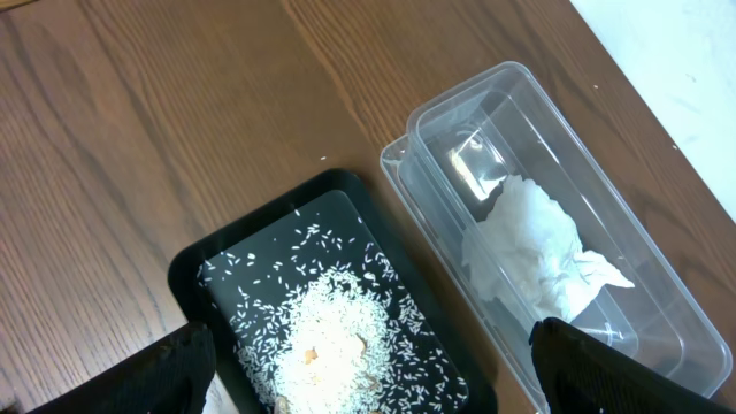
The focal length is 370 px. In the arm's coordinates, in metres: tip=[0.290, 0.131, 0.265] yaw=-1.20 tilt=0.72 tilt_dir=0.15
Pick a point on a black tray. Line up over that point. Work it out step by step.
Black tray: at (238, 239)
Spot straight below the gripper: (313, 308)
Offset right in the picture ~ -0.075 m
Offset up in the picture ~ 0.064 m
Picture right, in the arm's axes = (cos(yaw), sin(yaw)) = (cos(-1.20), sin(-1.20)) = (0.362, -0.932)
Picture up, in the arm's axes = (-sin(yaw), cos(yaw)) = (0.932, 0.362)
Move = offset right * picture right + offset up * picture up = -0.075 * (0.362, -0.932) + 0.064 * (0.932, 0.362) = (0.032, 0.093) m
New position = tip + move = (0.290, 0.131) + (0.032, 0.093) = (0.322, 0.224) m
Length of the move = sqrt(0.032**2 + 0.093**2) = 0.098 m
Lined up before the move (within 0.02 m)? 0.098 >= 0.02, so no
